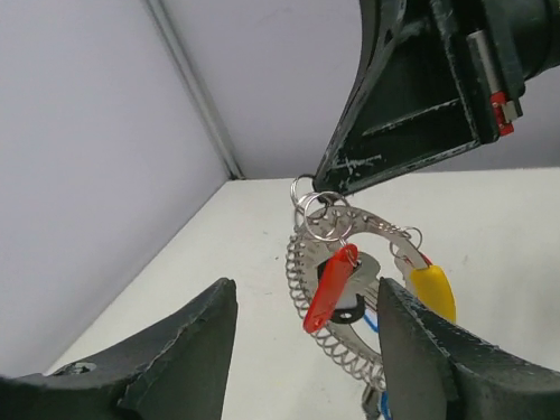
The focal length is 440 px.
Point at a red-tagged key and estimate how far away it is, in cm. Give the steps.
Position in the image: (338, 268)
Edge pixels: (309, 332), (350, 244)
Size in the image = √((350 − 309)² + (332 − 244)²) = 97 px
Real size ≈ 4.9 cm
Depth = focal length × real size / size in the image = 440 × 4.9 / 97 = 22.2 cm
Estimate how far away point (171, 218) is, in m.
0.852
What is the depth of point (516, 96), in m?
0.203
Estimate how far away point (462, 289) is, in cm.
50.5
